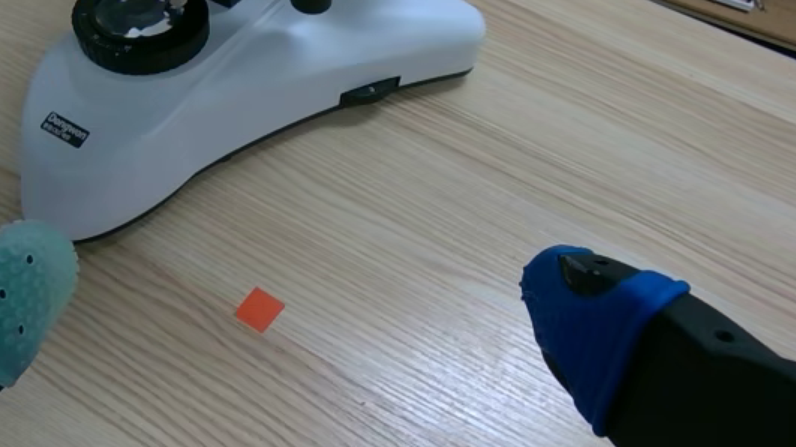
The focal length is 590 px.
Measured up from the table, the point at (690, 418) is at 21 centimeters.
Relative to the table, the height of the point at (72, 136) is 6 centimeters.
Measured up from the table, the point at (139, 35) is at 9 centimeters.
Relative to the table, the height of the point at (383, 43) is 5 centimeters.
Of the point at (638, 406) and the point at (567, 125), the point at (567, 125) is lower.
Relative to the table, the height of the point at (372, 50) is 5 centimeters.
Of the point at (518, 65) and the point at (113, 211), the point at (518, 65) is lower.
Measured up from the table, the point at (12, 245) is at 19 centimeters.
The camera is 28 centimeters above the table.
